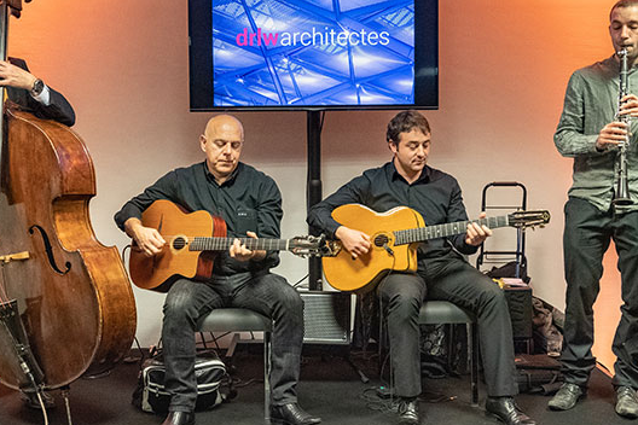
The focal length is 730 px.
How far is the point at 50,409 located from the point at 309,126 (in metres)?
1.83

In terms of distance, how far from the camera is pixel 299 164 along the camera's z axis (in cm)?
411

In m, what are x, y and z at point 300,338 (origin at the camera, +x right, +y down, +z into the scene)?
(-0.08, 0.51, 2.93)

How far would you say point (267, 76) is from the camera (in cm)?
365

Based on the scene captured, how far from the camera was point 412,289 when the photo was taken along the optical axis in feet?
9.77

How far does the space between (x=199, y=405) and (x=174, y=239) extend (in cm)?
70

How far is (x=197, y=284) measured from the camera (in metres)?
3.01

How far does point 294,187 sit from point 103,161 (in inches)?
42.8

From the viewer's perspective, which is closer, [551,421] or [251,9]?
[551,421]

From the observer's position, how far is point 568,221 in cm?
316

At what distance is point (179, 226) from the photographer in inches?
120

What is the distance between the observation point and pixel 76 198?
2550 mm

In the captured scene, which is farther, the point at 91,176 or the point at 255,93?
the point at 255,93

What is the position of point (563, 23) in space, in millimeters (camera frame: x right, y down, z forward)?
(1350, -1045, 4072)

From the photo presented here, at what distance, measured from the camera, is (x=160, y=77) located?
13.3 ft

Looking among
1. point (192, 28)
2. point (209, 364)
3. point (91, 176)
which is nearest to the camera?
point (91, 176)

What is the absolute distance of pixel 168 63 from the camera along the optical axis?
4036mm

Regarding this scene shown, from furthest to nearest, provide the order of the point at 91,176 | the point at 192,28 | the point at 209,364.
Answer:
the point at 192,28
the point at 209,364
the point at 91,176

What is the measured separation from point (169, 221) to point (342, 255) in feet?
2.47

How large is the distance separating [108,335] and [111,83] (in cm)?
198

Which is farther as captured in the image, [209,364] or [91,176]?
[209,364]

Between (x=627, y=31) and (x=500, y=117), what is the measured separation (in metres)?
1.20

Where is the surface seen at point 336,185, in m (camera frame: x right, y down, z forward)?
(0.10, -0.15, 4.12)
